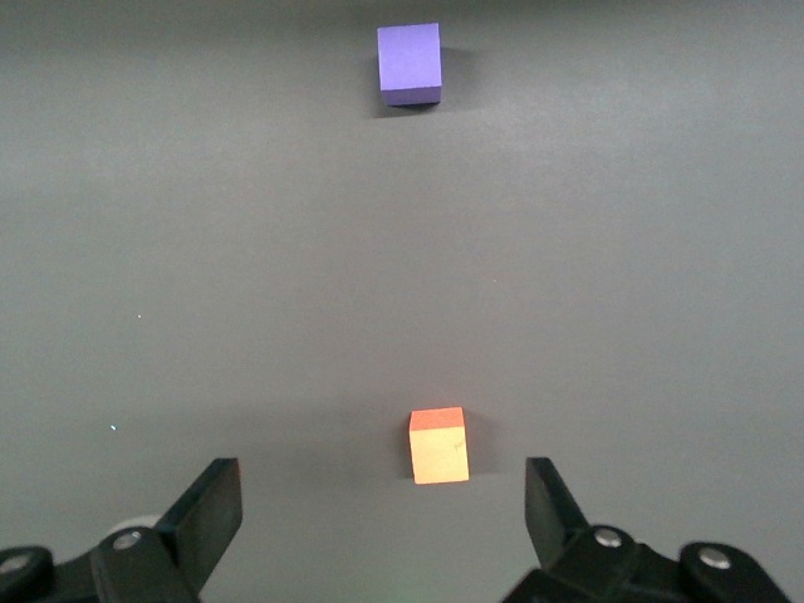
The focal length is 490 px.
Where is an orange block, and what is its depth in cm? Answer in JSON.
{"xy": [439, 445], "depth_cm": 53.2}
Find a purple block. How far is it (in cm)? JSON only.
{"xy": [410, 63], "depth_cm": 48.1}
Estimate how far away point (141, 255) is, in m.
0.584
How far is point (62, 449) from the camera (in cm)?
62.7
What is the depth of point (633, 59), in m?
0.520
